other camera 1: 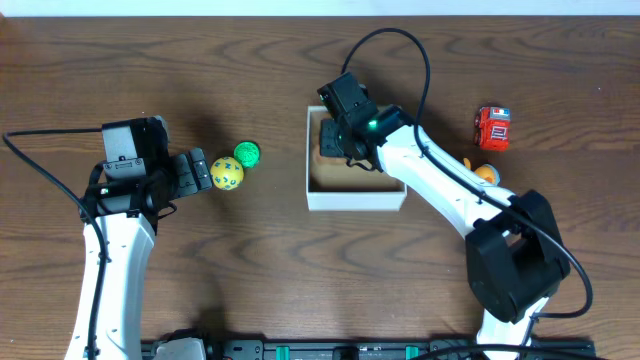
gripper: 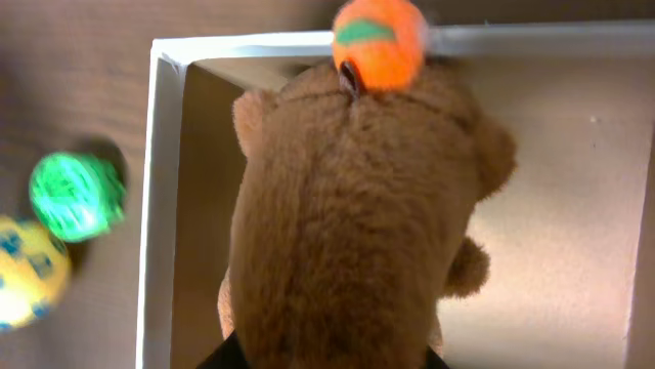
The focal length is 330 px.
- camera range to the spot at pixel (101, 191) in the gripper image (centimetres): 20
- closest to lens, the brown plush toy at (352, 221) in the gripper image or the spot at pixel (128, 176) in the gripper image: brown plush toy at (352, 221) in the gripper image
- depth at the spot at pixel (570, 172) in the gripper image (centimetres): 17
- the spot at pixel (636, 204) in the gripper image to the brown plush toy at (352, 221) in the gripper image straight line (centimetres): 17
